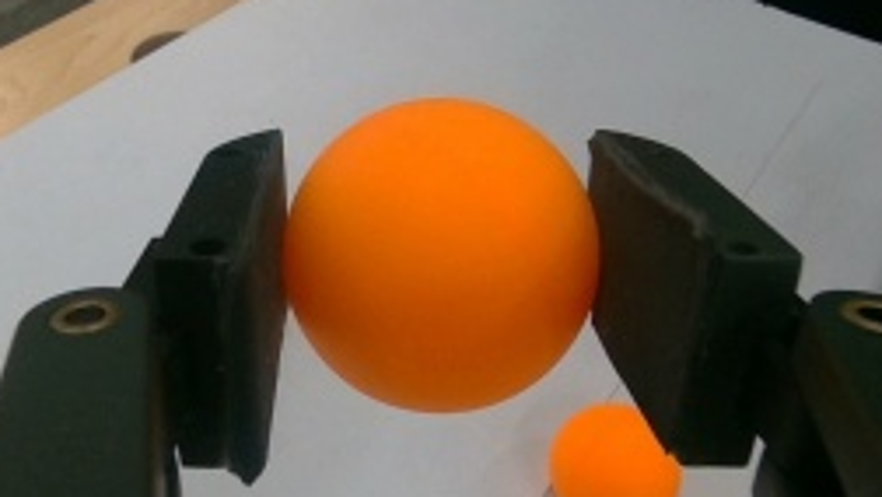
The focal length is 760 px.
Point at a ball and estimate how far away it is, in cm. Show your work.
Position in the image: (614, 470)
Opposite edges: (551, 469), (680, 469)
Size in pixels = 680 - 551 = 129 px
True size ≈ 3.8 cm
Distance from the camera = focal length * true size / size in pixels = 760 * 3.8 / 129 = 22.4 cm
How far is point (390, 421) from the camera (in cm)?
27.2
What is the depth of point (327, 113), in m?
0.39
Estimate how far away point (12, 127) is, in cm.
41.0
